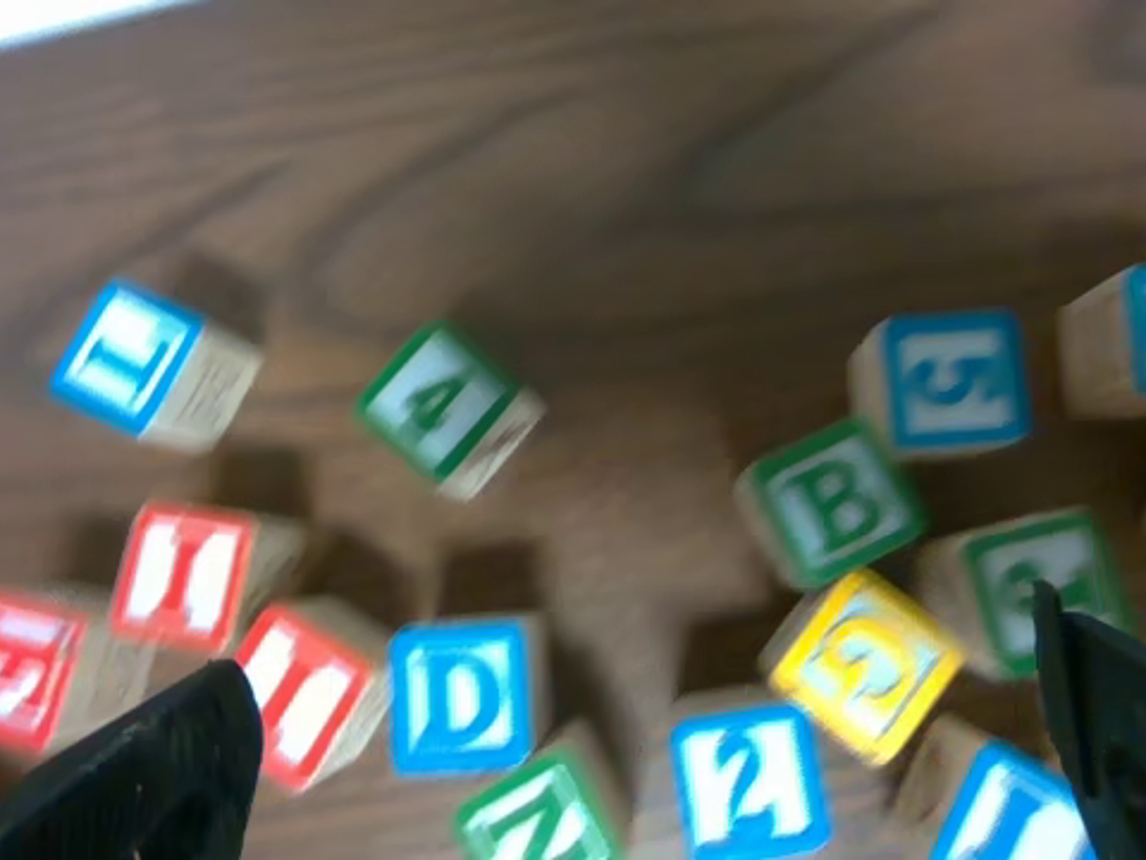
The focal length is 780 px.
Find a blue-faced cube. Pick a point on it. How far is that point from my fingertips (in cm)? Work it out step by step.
Where the fingertips would meet: at (623, 711), depth ≈ 9.5 cm
Blue-faced cube: at (158, 371), depth ≈ 18.9 cm
Forward = object depth − fingertip depth = 18.9 − 9.5 = 9.4 cm
Right of the fingertips ≈ -11.4 cm
Down from the fingertips ≈ -4.8 cm
Straight-line distance = √(forward² + right² + down²) = √(9.4² + (-11.4)² + (-4.8)²) = 15.5 cm
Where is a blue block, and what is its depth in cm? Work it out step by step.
Position in the image: (466, 732)
Opposite edges: (461, 622), (464, 772)
Span in pixels = √((464 − 461)² + (772 − 622)²) = 150 px
Physical span ≈ 3.2 cm
Distance = focal length × physical span ÷ span in pixels = 780 × 3.2 ÷ 150 = 16.6 cm
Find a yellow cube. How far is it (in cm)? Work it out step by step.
Position in the image: (863, 658)
Opposite edges: (816, 719), (909, 601)
Span in pixels = √((909 − 816)² + (719 − 601)²) = 150 px
Physical span ≈ 3.2 cm
Distance = focal length × physical span ÷ span in pixels = 780 × 3.2 ÷ 150 = 16.6 cm
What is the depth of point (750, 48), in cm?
22.6
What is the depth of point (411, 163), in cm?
22.7
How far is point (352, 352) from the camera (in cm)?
21.8
